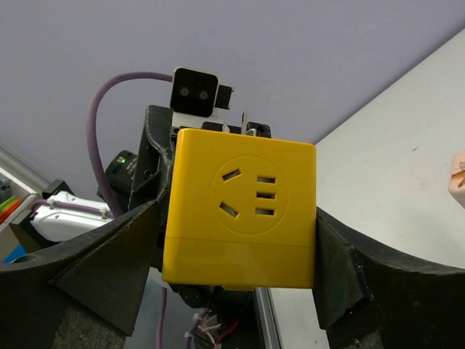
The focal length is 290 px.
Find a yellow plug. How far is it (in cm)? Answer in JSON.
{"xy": [243, 211], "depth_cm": 10.9}
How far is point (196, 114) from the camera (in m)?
0.276
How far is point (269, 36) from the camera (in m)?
0.575
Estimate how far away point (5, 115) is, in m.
0.589
